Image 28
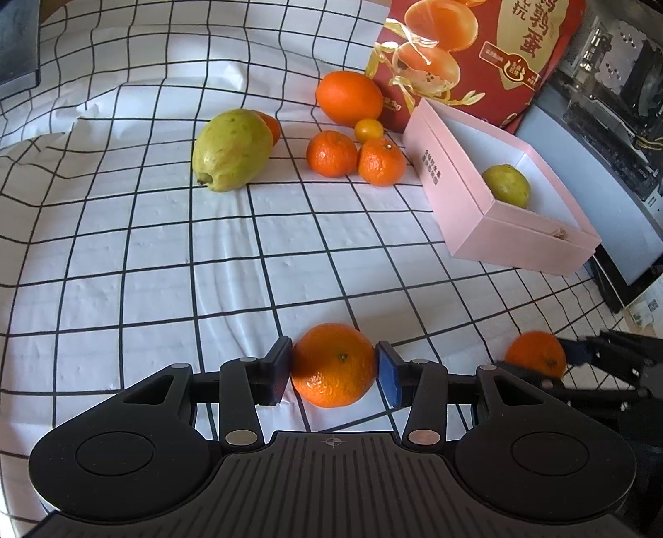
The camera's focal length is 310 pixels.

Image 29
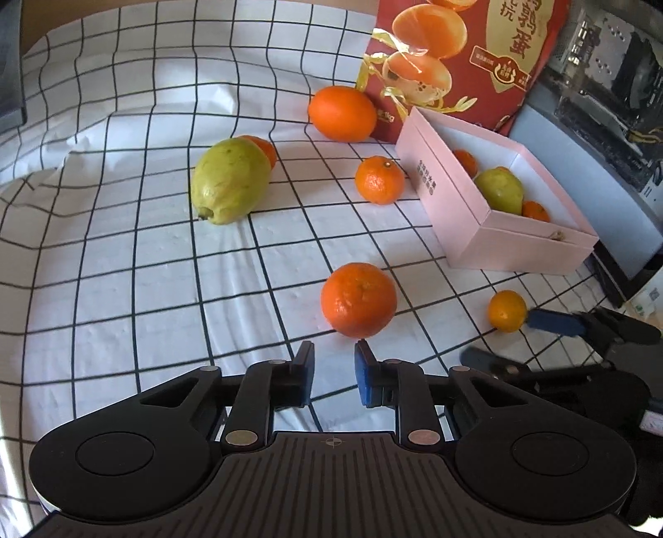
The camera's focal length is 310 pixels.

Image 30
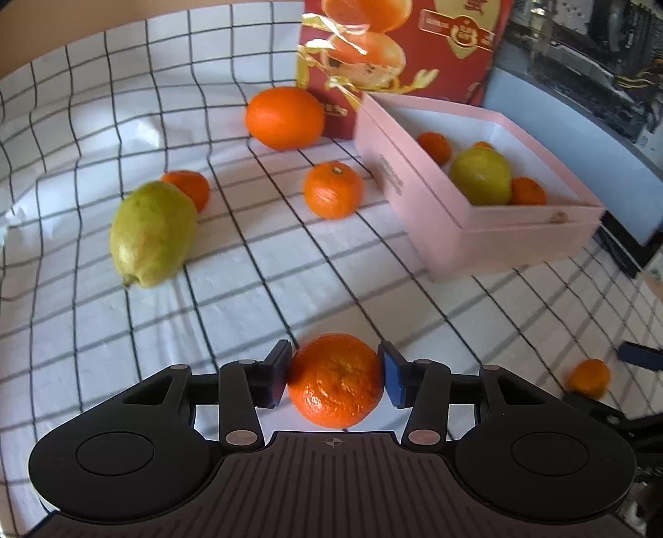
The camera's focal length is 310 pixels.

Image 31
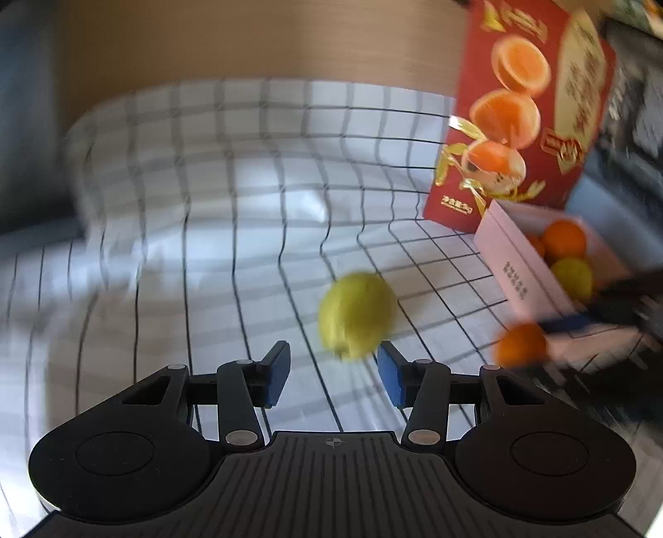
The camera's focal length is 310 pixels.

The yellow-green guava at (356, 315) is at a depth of 0.203 metres.
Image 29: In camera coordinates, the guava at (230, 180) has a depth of 0.196 metres.
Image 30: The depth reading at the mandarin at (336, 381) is 0.114 metres.
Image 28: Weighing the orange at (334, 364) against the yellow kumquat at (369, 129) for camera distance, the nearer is the orange.
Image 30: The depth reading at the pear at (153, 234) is 0.157 metres.
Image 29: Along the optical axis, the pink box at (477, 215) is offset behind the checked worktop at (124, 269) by 0.036 metres.
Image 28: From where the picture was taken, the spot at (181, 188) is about 0.220 metres away.
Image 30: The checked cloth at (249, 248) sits 0.216 metres from the camera.
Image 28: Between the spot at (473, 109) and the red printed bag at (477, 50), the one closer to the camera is the red printed bag at (477, 50).
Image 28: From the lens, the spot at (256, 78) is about 0.283 metres away.
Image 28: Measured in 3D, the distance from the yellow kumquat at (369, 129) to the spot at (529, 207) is 0.252 metres.
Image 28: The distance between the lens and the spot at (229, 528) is 0.036 metres.
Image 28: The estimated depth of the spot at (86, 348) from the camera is 0.132 metres.
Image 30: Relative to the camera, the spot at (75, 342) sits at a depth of 0.149 metres.
